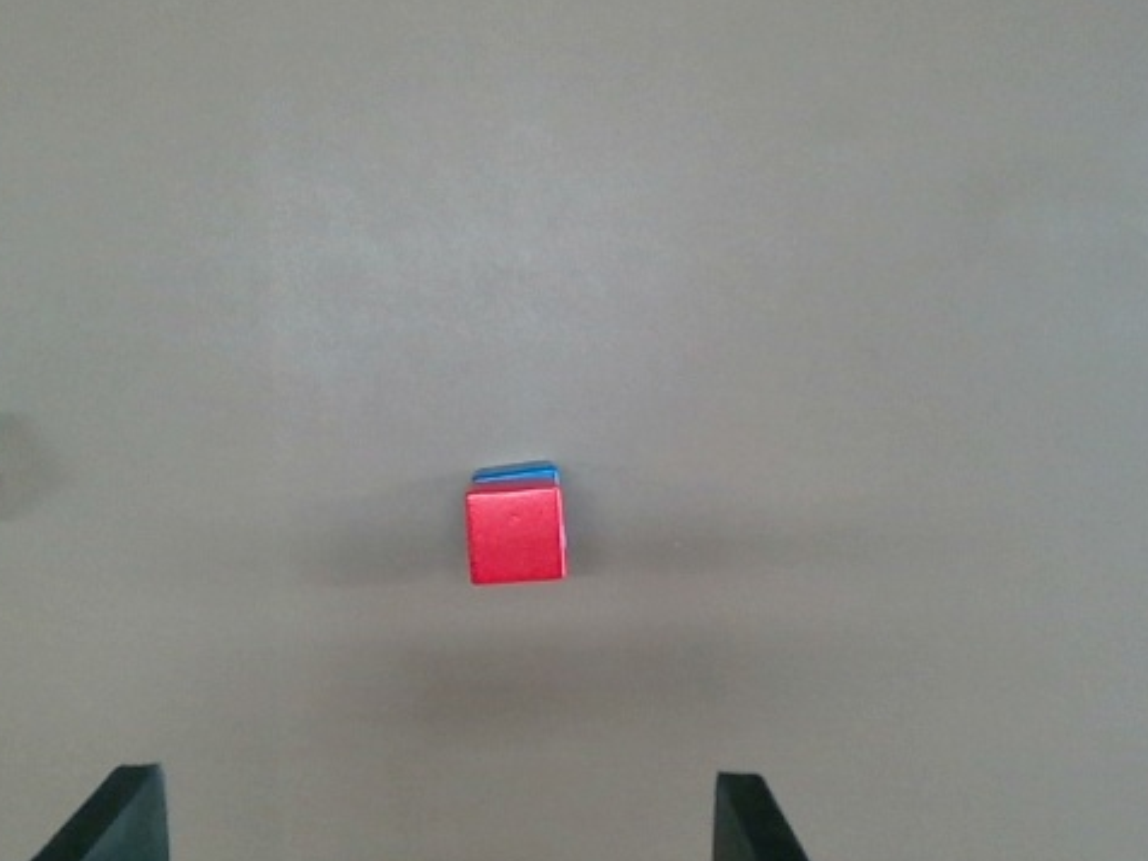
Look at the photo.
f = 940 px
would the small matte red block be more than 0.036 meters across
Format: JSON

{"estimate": true}

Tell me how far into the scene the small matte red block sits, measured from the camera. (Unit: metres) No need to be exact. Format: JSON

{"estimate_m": 0.48}

